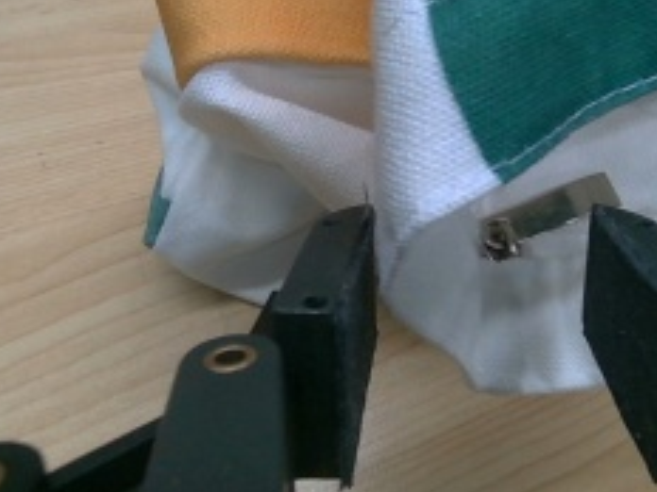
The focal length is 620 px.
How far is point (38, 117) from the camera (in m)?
0.222
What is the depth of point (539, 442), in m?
0.165
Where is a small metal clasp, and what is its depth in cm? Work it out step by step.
Location: (542, 219)
Endpoints: (481, 247), (611, 183)
Size in the image = √((611 - 481)² + (247 - 183)²) = 145 px
Actual size ≈ 3.2 cm
Depth = focal length · actual size / size in the image = 620 · 3.2 / 145 = 13.7 cm
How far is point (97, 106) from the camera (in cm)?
22.8
